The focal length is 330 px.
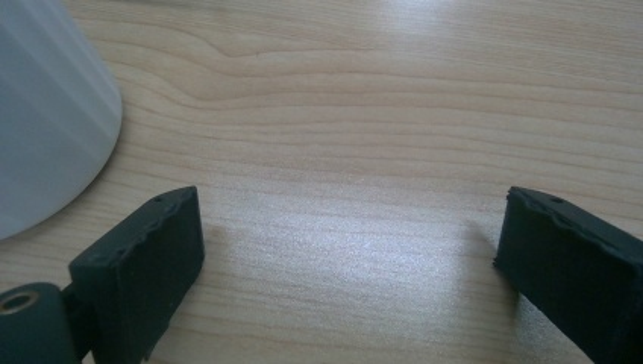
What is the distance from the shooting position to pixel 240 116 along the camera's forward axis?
12.6cm

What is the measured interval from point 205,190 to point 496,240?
9.6cm

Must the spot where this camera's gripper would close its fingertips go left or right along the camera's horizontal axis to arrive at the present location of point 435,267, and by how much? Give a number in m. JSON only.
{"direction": "right", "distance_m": 0.026}

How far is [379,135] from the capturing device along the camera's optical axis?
122 millimetres

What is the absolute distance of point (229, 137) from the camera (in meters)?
0.12

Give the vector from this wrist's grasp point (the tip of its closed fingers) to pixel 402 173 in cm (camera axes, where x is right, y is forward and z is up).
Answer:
(2.0, 0.2, 0.9)

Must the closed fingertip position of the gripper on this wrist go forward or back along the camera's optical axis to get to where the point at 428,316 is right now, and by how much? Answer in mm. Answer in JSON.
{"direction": "back", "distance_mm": 19}

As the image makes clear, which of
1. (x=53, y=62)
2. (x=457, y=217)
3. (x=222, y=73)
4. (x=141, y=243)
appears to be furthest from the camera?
(x=222, y=73)

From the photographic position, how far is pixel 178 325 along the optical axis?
3.63 inches

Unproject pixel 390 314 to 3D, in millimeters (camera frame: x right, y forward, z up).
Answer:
(20, 94, -38)

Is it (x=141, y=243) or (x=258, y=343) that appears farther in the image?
(x=258, y=343)

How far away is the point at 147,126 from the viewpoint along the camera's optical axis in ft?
0.41

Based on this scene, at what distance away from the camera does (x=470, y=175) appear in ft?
0.38

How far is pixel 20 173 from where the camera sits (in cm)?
8.7

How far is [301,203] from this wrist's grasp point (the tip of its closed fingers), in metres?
0.02

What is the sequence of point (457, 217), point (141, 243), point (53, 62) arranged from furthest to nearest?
point (457, 217)
point (53, 62)
point (141, 243)

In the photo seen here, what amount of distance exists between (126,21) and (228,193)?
105mm

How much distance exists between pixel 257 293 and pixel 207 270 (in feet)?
0.06

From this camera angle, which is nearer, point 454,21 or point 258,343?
point 258,343

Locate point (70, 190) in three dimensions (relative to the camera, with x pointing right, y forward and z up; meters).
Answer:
(-0.078, 0.102, -0.003)

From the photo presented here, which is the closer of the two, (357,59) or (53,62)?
(53,62)

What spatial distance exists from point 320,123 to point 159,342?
8.6 centimetres

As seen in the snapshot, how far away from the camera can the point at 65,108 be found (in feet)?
0.30

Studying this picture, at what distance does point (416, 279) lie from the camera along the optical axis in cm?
9.8

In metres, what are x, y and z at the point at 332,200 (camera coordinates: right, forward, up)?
(0.004, 0.110, -0.006)

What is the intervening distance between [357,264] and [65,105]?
0.312 feet
